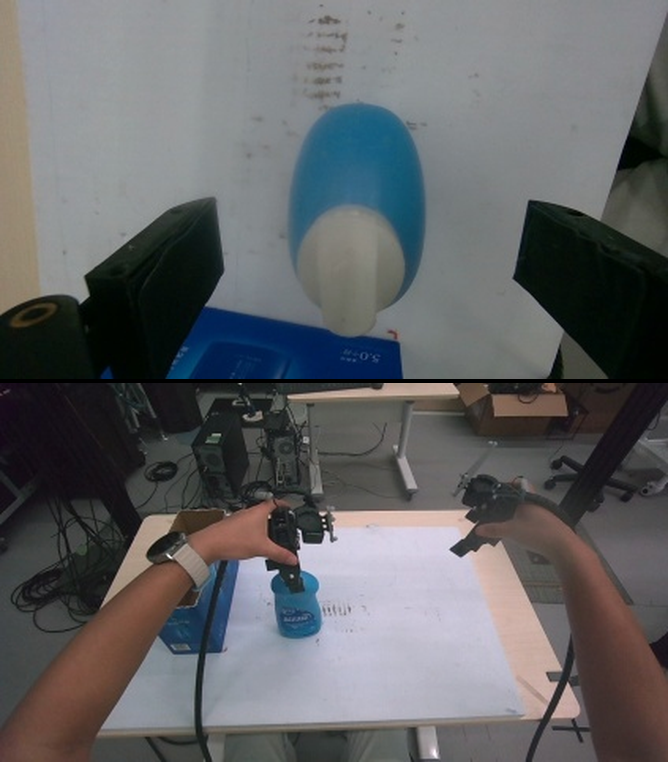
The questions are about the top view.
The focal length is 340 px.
Operator: Jaw opening for the white cap located at (351, 273)? No need to be exact.
Robot: 32 millimeters
Operator: Estimate how far from the lens the white cap located at (351, 273) is. No need to be exact.
Robot: 95 millimeters
